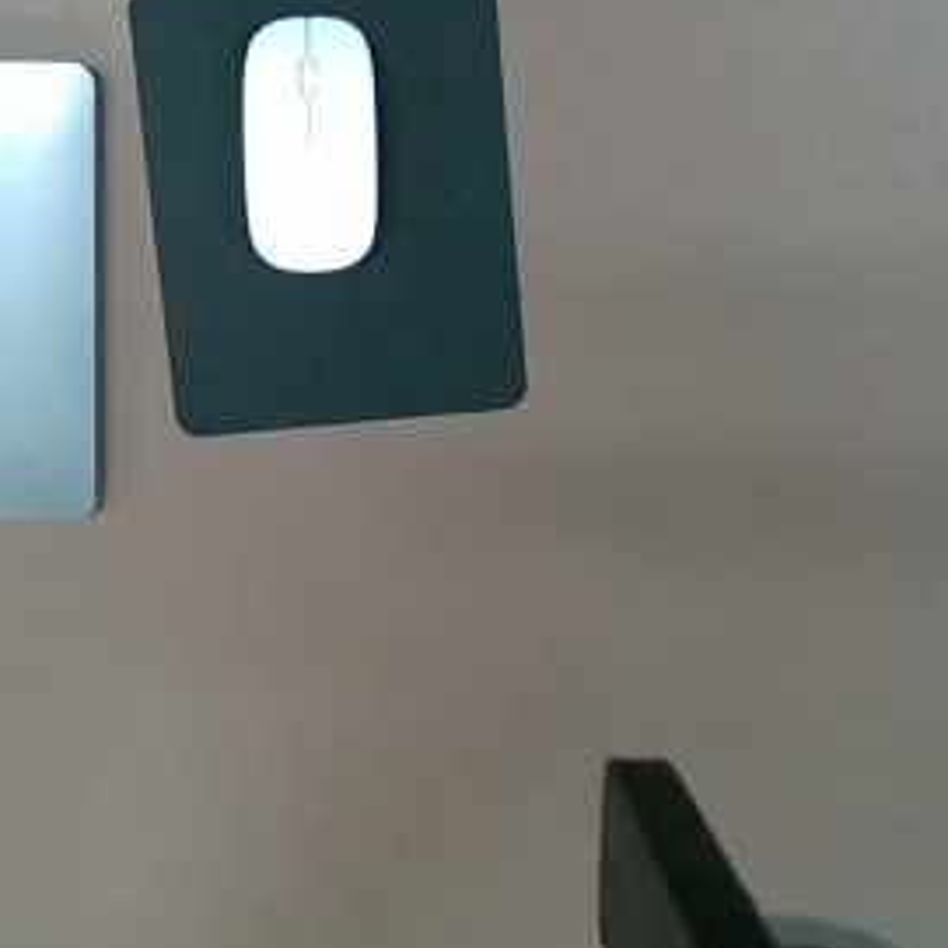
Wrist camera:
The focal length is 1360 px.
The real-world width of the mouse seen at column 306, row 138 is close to 2.3in.
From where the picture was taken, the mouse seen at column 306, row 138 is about 23.5in away.
